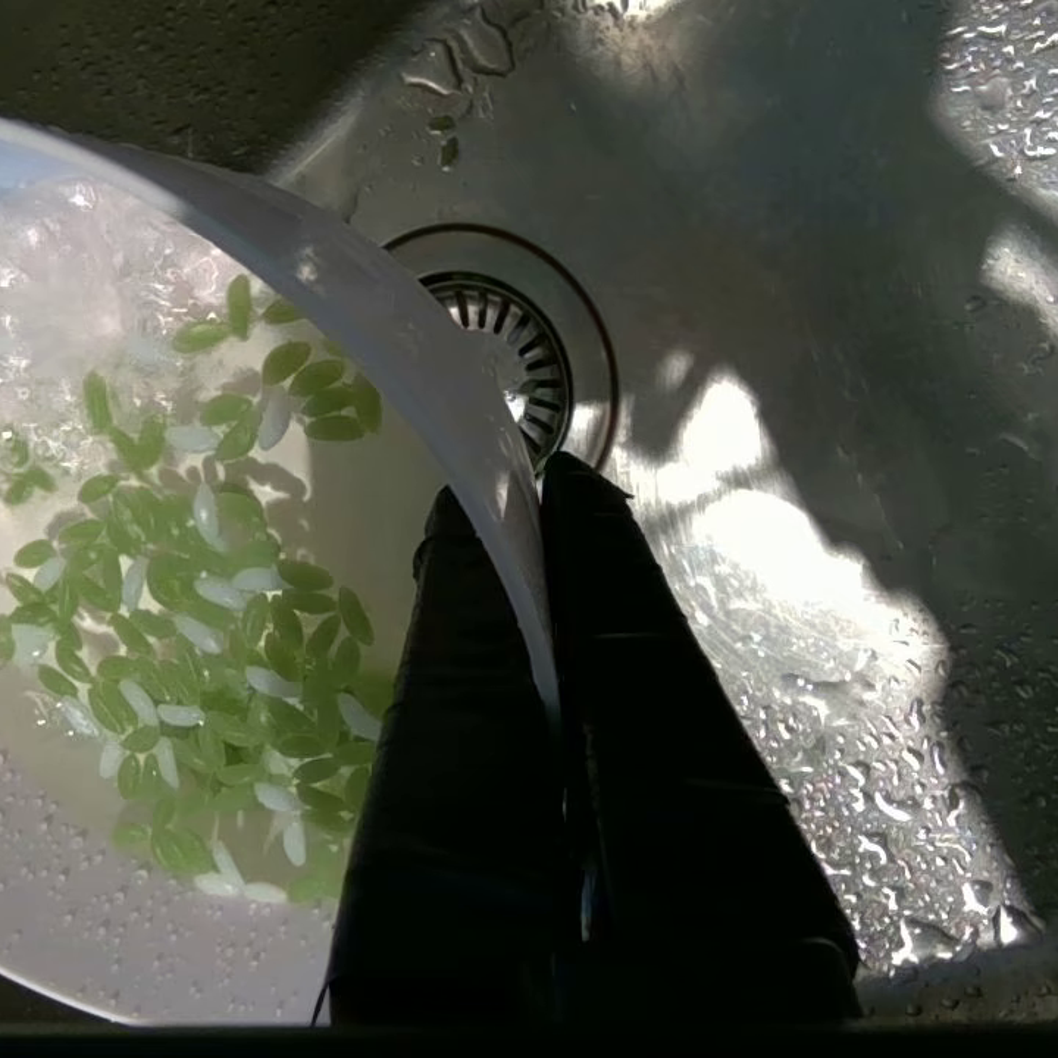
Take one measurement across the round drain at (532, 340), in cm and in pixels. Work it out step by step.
Physical size ≈ 8.8 cm
Opposite edges: (455, 226), (606, 449)
Size in pixels = √((606 − 455)² + (449 − 226)²) = 269 px
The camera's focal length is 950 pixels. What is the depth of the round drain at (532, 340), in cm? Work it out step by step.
Depth = focal length × physical size ÷ size in pixels = 950 × 8.8 ÷ 269 = 31.1 cm
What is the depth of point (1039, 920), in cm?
30.8
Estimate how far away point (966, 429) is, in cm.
26.8
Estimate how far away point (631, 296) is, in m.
0.291
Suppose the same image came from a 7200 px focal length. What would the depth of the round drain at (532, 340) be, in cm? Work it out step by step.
Depth = focal length × physical size ÷ size in pixels = 7200 × 8.8 ÷ 269 = 235.5 cm
